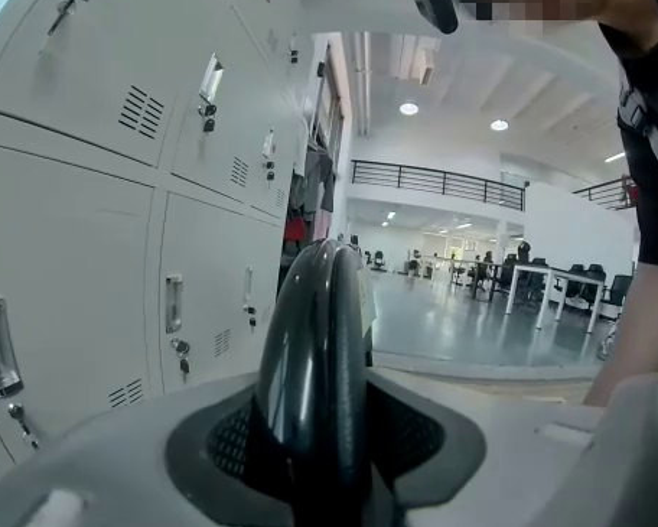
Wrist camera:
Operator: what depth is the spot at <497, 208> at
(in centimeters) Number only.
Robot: 594
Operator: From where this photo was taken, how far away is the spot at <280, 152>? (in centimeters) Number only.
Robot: 71
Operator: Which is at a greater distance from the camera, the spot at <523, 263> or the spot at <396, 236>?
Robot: spot at <396, 236>
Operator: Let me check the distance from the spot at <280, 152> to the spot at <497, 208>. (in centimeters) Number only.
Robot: 775
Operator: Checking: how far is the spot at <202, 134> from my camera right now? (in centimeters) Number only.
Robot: 34
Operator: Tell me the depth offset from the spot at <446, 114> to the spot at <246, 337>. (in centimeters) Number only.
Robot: -537
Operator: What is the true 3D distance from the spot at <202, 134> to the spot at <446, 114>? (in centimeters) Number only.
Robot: 850
